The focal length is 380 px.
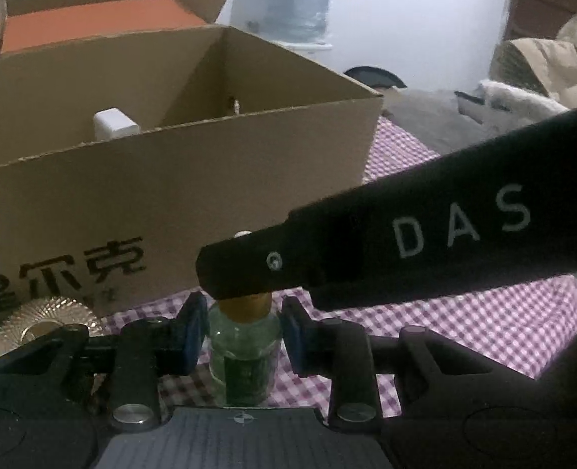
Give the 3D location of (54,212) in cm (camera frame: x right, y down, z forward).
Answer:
(-9.8, -0.9, 13.7)

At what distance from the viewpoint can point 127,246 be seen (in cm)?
17.2

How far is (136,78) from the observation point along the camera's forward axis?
0.312 meters

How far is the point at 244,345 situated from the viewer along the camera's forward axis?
0.399 ft

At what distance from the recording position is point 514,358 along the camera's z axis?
209 millimetres

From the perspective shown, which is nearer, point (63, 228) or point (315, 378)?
point (63, 228)

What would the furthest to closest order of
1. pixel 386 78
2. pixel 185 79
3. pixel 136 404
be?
pixel 386 78 → pixel 185 79 → pixel 136 404

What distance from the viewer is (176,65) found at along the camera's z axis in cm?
32.7

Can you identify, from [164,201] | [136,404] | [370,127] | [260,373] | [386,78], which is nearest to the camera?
[136,404]

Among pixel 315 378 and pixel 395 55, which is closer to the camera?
pixel 315 378

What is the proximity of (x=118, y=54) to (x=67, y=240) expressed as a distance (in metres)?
0.222

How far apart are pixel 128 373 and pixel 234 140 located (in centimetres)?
12.2

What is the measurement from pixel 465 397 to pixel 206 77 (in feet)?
1.196

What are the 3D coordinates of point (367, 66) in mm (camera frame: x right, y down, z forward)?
(450, -903, 1887)

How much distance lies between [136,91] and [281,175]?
0.209m

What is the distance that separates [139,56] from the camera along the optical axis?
301 millimetres

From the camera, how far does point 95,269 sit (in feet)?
0.557

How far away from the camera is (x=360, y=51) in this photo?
5.913 feet

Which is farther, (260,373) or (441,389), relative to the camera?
(260,373)

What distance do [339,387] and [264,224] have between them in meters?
0.153

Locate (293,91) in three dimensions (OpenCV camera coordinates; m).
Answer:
(0.006, -0.111, 0.280)

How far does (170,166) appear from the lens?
0.518ft
